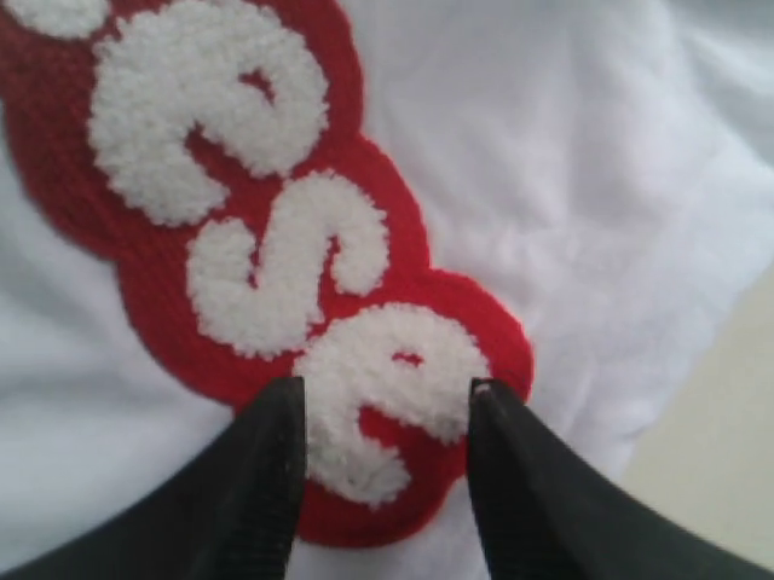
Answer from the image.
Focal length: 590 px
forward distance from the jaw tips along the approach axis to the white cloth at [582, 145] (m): 0.058
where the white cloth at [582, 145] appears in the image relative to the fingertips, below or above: above
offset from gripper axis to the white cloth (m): right 0.050 / up 0.046
